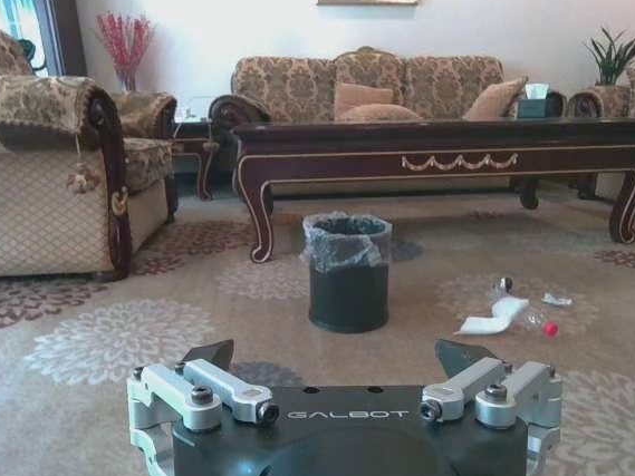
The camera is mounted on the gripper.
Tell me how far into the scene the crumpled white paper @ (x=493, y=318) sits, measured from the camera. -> Close to 114.2 centimetres.
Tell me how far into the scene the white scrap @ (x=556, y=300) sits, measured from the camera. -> Close to 128.5 centimetres.
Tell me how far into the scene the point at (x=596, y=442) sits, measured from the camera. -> Close to 75.3 centimetres.
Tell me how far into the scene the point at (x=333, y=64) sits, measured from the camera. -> Close to 334.8 centimetres.
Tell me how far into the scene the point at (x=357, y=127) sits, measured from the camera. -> Close to 157.5 centimetres.
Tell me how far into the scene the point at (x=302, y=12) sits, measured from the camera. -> Close to 344.3 centimetres.
